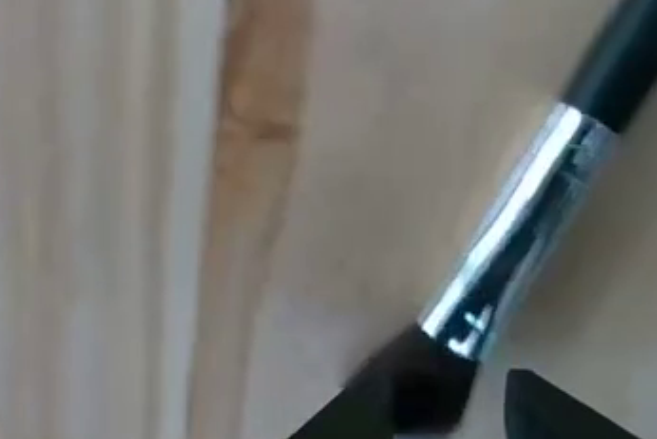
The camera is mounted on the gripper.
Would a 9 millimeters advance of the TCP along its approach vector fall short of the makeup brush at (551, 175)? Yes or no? yes
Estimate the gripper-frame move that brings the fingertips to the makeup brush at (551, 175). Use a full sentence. Go 0.018 meters to the right, 0.037 meters up and 0.020 meters forward.
